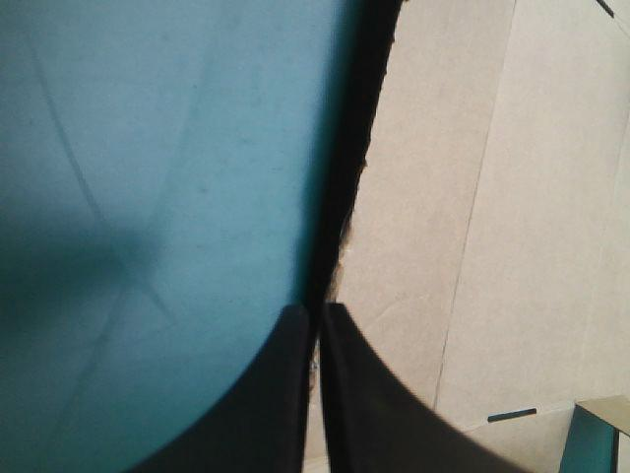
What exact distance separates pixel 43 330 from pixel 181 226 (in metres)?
0.050

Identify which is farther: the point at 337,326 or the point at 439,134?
the point at 439,134

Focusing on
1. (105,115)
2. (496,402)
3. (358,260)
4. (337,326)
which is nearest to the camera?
(337,326)

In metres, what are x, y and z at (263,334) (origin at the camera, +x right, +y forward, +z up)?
(-0.019, 0.192, -0.048)

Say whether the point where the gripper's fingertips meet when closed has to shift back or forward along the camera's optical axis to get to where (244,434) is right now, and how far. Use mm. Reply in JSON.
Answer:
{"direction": "back", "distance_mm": 53}

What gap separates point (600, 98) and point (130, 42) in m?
0.324

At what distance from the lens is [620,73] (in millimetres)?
359

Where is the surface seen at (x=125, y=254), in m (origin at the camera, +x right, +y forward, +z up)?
(-0.059, 0.156, -0.013)

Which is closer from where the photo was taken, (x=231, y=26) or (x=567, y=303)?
(x=231, y=26)

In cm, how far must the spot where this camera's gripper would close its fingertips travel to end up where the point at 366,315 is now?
11.1

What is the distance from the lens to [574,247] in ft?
1.140

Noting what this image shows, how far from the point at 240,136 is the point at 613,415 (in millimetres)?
390

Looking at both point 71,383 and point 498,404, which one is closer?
point 71,383

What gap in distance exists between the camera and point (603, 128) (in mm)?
353

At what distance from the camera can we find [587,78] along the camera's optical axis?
0.328 meters

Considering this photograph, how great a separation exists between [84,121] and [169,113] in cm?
2.6

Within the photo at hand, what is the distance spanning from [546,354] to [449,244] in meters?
0.147

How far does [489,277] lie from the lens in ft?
0.939

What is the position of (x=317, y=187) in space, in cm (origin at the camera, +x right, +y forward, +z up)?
(0.3, 20.0, 1.0)

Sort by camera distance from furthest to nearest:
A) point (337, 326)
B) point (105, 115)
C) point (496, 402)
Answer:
point (496, 402) > point (105, 115) > point (337, 326)

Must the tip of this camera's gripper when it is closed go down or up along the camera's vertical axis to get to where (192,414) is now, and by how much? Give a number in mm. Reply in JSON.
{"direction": "down", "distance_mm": 41}

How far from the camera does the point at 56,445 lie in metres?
0.150

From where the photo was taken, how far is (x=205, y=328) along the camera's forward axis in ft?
0.578

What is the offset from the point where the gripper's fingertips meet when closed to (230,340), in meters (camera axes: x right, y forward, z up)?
(-0.032, 0.063, -0.017)

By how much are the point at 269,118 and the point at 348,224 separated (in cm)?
6.0

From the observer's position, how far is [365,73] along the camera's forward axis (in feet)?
0.683

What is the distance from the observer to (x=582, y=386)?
383 millimetres
